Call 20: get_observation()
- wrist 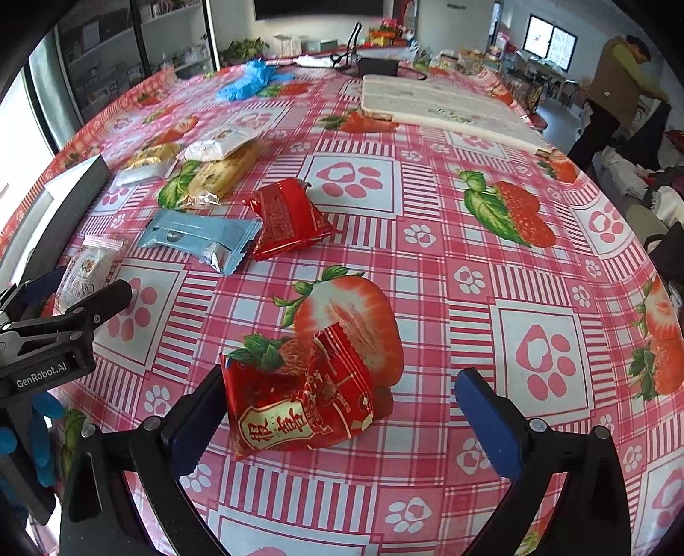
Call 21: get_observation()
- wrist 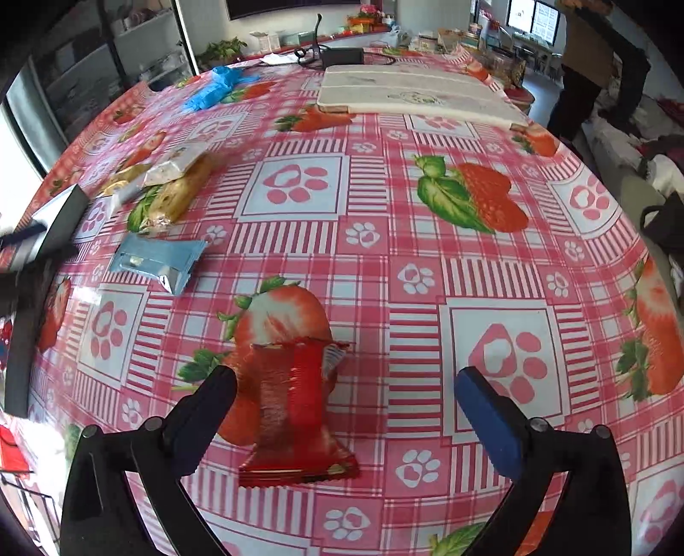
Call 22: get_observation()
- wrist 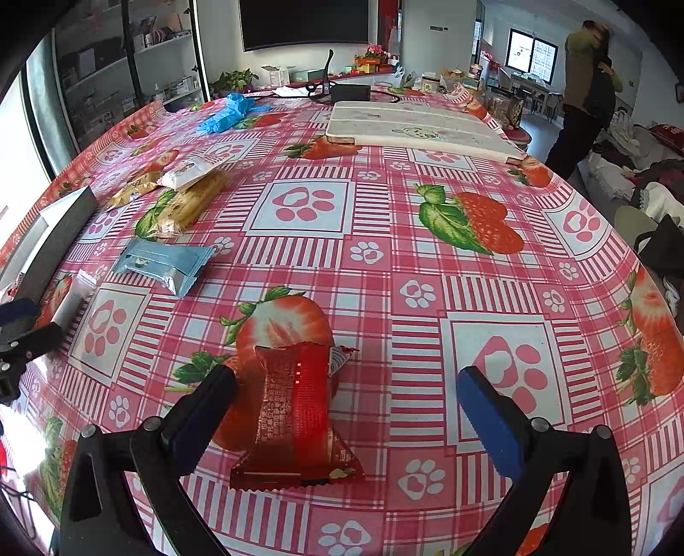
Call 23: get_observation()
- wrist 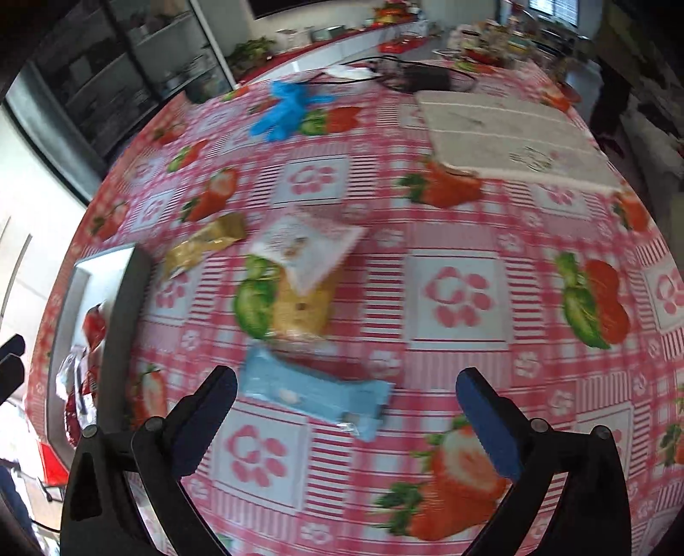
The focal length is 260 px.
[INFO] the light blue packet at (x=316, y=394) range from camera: 0.144 metres
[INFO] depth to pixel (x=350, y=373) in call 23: 0.159 metres
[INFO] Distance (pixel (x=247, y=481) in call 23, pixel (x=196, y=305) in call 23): 0.150 metres
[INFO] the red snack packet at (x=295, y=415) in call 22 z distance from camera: 0.078 metres
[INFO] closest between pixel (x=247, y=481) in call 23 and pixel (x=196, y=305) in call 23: pixel (x=247, y=481) in call 23
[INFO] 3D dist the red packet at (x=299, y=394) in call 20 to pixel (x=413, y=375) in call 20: 0.054 metres
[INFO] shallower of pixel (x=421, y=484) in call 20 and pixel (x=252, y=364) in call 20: pixel (x=421, y=484) in call 20
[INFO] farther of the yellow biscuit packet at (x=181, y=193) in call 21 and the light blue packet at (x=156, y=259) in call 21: the yellow biscuit packet
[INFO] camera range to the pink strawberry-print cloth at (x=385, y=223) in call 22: 0.173 metres
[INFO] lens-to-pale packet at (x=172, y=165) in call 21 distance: 0.153 metres
